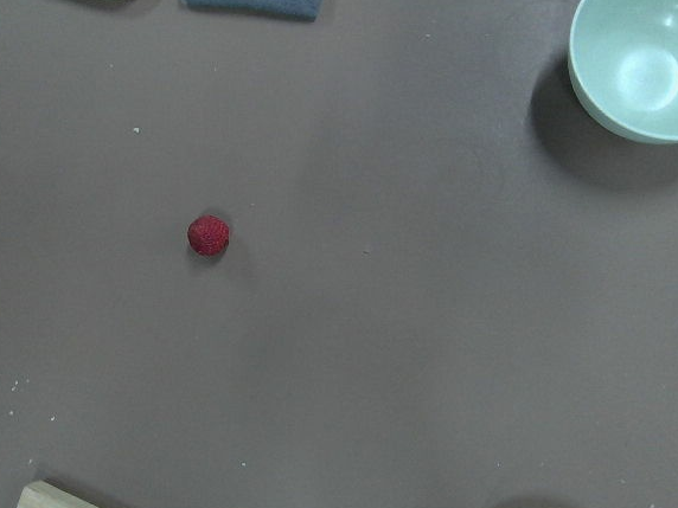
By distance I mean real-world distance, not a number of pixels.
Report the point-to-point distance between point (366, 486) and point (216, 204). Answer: 25.0 centimeters
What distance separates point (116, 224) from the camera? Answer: 46.1 centimeters
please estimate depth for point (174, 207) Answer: 45.5 centimeters
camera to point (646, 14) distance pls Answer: 39.9 centimeters
